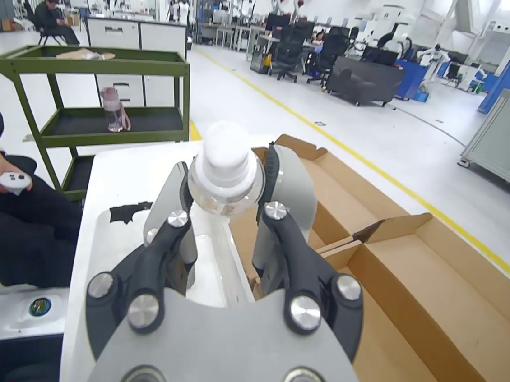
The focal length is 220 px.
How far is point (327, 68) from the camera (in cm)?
405.7
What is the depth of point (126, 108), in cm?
121.6
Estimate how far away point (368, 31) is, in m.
3.456
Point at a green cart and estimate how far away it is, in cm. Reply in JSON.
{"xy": [70, 128], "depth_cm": 100.3}
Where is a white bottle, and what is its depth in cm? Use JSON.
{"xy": [214, 191], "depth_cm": 9.7}
